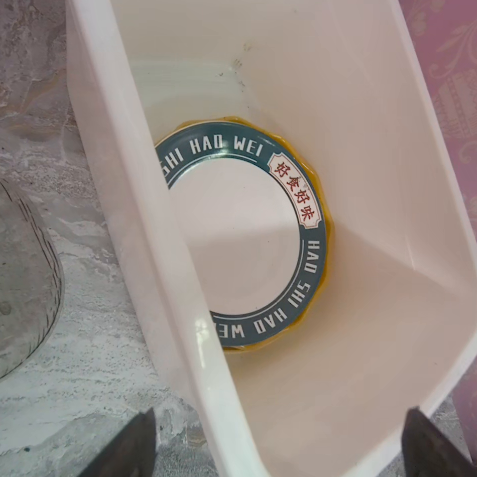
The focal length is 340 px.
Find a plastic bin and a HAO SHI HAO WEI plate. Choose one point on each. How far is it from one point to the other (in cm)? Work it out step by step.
Plastic bin: pixel (258, 30), depth ~ 33.3 cm
HAO SHI HAO WEI plate: pixel (244, 189), depth ~ 31.6 cm
Gap across the image ~ 14.9 cm
Depth gap = 33.3 - 31.6 = 1.7 cm
Total distance = sqrt(gap across the image**2 + depth gap**2) = sqrt(14.9**2 + 1.7**2) = 15.0 cm
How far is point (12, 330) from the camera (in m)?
0.234
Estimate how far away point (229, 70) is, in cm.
38.3
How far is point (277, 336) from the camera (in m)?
0.301
